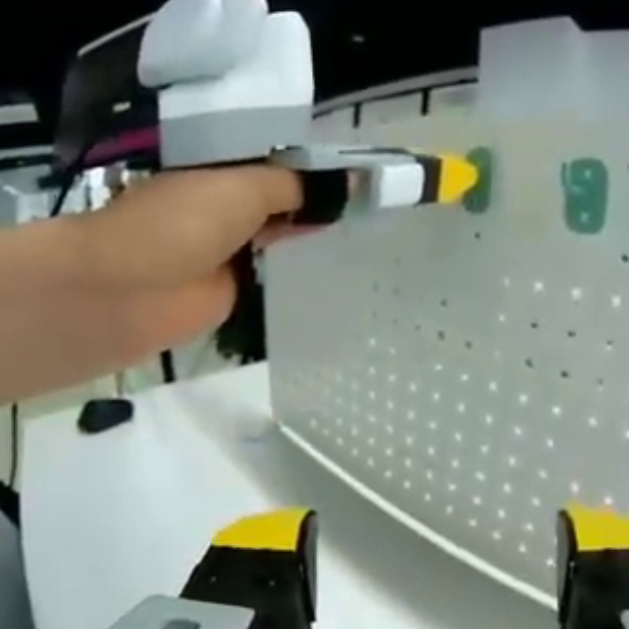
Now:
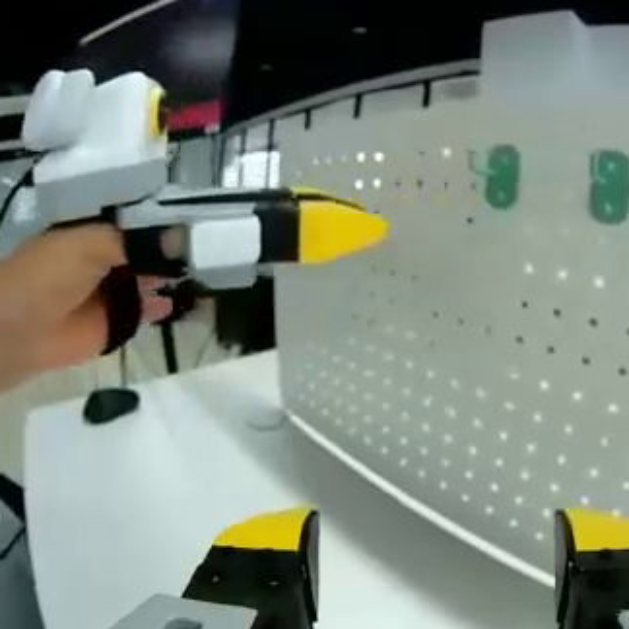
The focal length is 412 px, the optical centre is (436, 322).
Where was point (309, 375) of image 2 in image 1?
[299, 387]
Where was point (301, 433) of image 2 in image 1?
[292, 444]
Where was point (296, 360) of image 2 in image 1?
[286, 371]
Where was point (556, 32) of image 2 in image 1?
[553, 38]
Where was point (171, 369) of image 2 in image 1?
[168, 379]
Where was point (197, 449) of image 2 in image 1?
[188, 459]
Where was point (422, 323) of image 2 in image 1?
[404, 335]
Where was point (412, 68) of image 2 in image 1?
[410, 77]
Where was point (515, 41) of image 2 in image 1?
[512, 48]
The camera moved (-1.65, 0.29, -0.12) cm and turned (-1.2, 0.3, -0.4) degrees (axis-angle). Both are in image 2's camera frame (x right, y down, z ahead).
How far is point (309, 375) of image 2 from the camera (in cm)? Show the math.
Match in image 1: (299, 387)
Lens distortion: too large to triangulate
Depth: about 47.8 cm
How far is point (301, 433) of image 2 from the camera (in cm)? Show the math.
Match in image 1: (292, 444)
Lens distortion: too large to triangulate
Depth: about 50.5 cm
